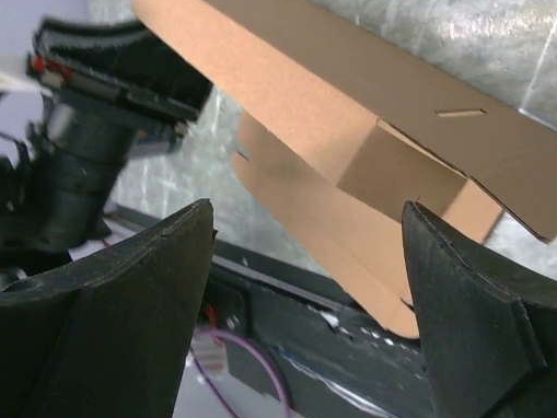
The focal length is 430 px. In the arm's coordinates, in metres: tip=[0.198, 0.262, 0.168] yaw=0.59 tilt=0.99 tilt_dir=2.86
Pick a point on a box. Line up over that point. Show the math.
Box: at (369, 123)
Where the gripper would land: (362, 195)
Gap right in the image ≈ 0.006 m
Gap up in the image ≈ 0.029 m
Image right, in the arm's axes = (cos(yaw), sin(yaw)) = (cos(0.59), sin(0.59)) = (0.831, 0.556)
Image up, in the arm's axes = (-sin(yaw), cos(yaw)) = (-0.556, 0.831)
Move = gap right × image right + gap up × image up = 0.006 × (0.831, 0.556) + 0.029 × (-0.556, 0.831) = (-0.011, 0.027) m
New position = tip + move = (0.198, 0.262) + (-0.011, 0.027) = (0.187, 0.289) m
Length of the move = √((-0.011)² + 0.027²) = 0.029 m
Lined up before moving (within 0.02 m)? 0.029 ≥ 0.02, so no
